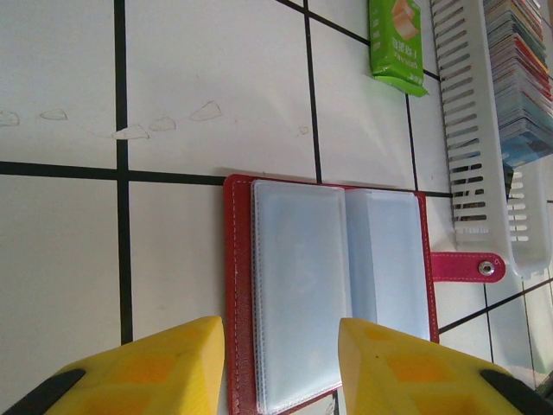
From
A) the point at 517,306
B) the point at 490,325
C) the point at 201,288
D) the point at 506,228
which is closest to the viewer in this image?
the point at 201,288

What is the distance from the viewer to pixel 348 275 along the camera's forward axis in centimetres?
17.2

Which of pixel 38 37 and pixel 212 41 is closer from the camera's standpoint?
pixel 38 37

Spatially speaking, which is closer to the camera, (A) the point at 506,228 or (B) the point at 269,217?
(B) the point at 269,217

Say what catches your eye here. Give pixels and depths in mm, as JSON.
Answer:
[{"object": "white slotted tray", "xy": [471, 130], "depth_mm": 258}]

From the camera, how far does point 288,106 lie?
6.88 inches

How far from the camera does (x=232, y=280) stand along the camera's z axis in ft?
0.450

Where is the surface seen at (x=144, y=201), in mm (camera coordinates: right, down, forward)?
(-48, -3, 125)

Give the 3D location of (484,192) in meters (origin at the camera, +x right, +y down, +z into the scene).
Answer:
(0.151, -0.012, 0.244)

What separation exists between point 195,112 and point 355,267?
108 mm

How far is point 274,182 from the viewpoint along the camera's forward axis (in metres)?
0.150

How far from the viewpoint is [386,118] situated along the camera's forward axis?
229mm

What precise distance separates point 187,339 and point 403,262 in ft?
0.527

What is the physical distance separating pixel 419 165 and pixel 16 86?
23.6 cm

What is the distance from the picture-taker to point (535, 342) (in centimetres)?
36.2

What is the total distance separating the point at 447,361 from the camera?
0.218ft

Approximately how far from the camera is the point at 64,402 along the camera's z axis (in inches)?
2.16

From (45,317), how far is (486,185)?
265mm
